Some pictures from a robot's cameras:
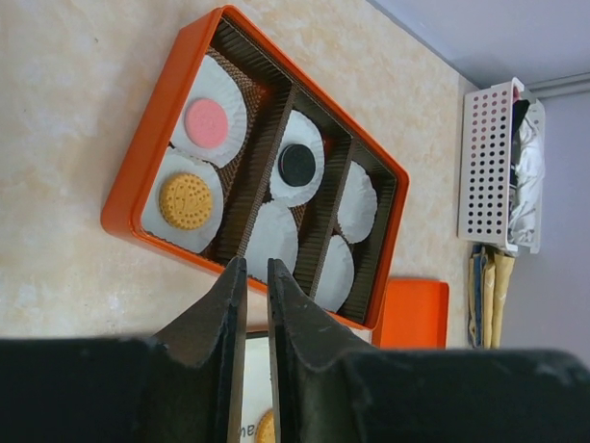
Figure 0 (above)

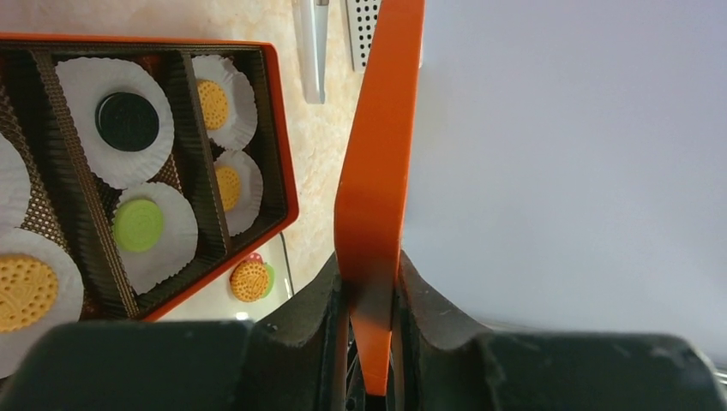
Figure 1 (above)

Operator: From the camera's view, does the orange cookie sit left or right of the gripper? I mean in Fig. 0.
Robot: Left
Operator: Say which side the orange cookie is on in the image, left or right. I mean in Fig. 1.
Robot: Left
